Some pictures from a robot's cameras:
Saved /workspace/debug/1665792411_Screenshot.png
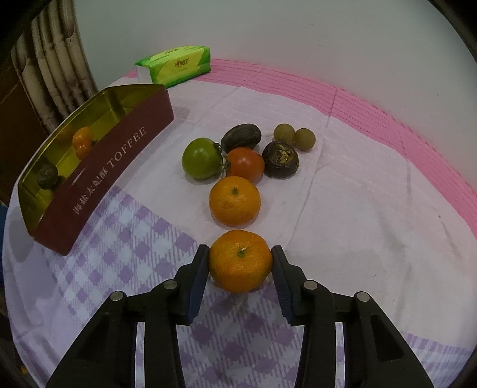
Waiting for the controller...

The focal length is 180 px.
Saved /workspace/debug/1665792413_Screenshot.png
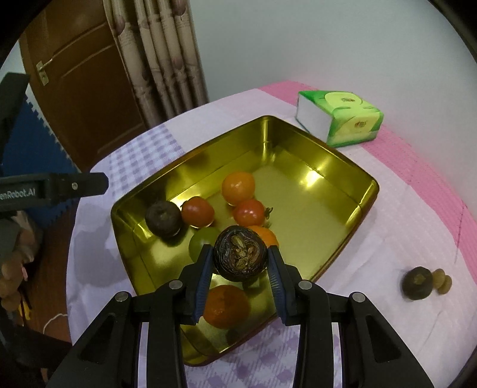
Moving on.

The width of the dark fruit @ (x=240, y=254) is 3.3 centimeters.
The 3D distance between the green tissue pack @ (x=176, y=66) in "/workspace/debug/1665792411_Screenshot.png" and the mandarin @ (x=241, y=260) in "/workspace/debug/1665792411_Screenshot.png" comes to 34.9 centimeters.
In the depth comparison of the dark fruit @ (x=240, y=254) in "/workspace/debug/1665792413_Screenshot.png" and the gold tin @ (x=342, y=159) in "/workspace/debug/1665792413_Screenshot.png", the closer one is the dark fruit.
